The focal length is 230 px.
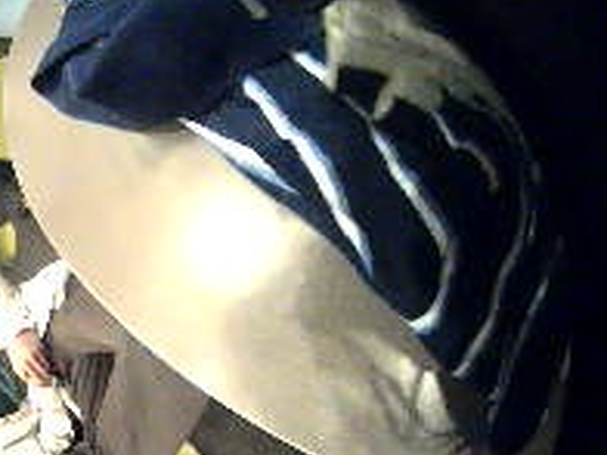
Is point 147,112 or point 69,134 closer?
point 147,112

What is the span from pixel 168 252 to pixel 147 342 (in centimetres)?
5.7

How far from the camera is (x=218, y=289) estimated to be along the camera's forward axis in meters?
0.098

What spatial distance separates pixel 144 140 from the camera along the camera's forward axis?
0.351ft

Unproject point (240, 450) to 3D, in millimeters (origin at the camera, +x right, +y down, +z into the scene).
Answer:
(-172, 1086, 822)

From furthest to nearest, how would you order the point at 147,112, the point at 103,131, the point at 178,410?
the point at 178,410
the point at 103,131
the point at 147,112

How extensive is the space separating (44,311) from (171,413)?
0.440m

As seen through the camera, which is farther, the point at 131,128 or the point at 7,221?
the point at 7,221

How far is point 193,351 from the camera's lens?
96 millimetres

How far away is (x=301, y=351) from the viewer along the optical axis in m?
0.093

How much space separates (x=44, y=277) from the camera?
0.298 m

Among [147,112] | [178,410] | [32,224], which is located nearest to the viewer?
[147,112]

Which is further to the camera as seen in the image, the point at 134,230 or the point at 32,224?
the point at 32,224

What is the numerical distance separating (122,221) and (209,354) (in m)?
0.089

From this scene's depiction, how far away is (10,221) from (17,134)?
2652 millimetres

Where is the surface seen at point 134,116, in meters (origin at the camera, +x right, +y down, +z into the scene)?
(-0.061, -0.055, 0.085)

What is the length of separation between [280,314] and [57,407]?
27.09 inches

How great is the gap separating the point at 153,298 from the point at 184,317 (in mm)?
22

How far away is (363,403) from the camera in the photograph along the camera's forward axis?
89mm

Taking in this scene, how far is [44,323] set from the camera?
264mm

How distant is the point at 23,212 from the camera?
1.094 metres

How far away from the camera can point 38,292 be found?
27.7 centimetres

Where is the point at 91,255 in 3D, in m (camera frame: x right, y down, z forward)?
(-0.128, 0.007, 0.107)
